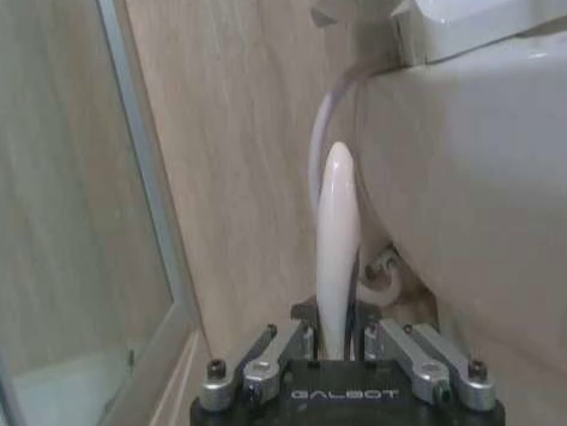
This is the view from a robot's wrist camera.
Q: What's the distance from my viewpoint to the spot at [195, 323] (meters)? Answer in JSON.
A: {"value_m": 0.692}
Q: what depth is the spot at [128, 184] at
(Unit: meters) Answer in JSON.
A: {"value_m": 0.600}
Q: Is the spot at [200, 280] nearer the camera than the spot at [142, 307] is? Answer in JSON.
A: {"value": false}
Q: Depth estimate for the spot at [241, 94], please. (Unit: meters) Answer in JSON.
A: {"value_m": 0.671}
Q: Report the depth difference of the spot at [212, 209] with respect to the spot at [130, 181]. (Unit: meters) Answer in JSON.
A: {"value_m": 0.101}
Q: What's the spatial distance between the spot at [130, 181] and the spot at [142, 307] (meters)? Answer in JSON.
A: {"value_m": 0.143}
